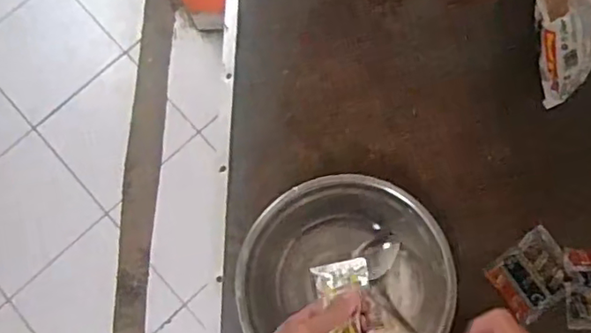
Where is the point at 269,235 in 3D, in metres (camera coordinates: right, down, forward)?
(-0.026, 0.070, 0.616)

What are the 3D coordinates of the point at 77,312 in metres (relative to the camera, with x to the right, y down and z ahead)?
(-0.522, 0.348, 1.488)

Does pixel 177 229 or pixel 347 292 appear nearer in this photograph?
pixel 347 292

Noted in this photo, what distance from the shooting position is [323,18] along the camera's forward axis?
717mm

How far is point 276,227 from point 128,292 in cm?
98.9

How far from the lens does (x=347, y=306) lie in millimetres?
534

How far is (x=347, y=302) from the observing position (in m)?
0.536

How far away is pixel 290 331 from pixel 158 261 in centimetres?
103.7

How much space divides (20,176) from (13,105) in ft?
0.690

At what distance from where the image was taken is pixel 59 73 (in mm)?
1655

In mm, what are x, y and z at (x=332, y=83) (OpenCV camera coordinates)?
(44, -98, 699)

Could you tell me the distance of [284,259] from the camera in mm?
651

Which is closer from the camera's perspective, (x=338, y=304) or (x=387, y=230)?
(x=338, y=304)

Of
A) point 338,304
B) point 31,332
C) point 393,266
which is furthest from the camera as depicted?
point 31,332

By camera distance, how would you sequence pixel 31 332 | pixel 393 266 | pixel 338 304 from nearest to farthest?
1. pixel 338 304
2. pixel 393 266
3. pixel 31 332

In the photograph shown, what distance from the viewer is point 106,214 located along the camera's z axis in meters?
1.533

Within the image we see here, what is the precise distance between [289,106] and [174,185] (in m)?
0.911

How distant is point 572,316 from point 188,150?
44.03 inches

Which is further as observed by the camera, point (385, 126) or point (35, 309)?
point (35, 309)

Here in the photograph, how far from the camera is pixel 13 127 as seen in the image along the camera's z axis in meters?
1.616

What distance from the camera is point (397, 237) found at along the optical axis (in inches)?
26.04

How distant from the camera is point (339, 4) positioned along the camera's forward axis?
717mm

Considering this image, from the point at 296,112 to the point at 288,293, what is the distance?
20.4 centimetres
